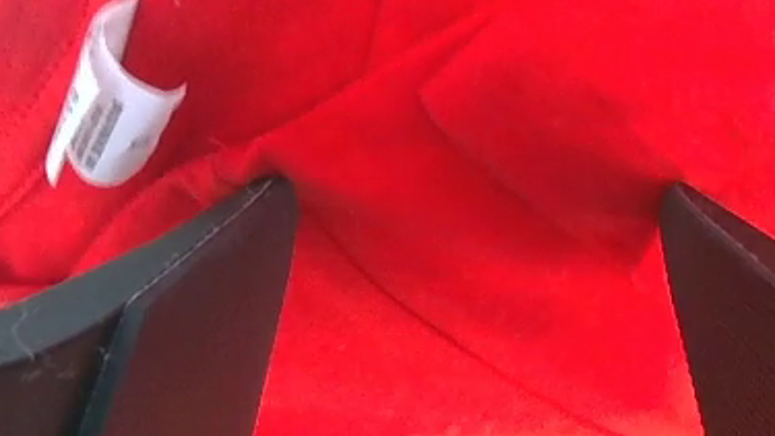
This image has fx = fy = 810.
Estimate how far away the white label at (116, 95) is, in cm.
14.4
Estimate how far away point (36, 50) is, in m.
0.140
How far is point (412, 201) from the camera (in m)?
0.146
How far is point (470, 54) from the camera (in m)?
0.135
